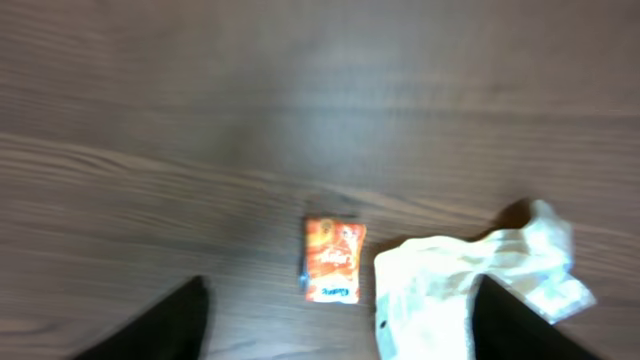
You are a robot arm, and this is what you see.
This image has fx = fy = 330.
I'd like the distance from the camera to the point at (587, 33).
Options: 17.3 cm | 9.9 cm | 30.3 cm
30.3 cm
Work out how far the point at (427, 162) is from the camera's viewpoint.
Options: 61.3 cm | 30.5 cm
30.5 cm
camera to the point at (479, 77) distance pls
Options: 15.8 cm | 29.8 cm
29.8 cm
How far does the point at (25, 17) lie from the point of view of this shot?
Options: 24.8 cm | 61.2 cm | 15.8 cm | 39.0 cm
24.8 cm
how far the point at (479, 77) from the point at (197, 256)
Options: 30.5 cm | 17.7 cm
30.5 cm
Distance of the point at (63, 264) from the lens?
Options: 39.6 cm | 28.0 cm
28.0 cm
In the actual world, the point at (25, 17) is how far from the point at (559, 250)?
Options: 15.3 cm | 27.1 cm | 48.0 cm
48.0 cm
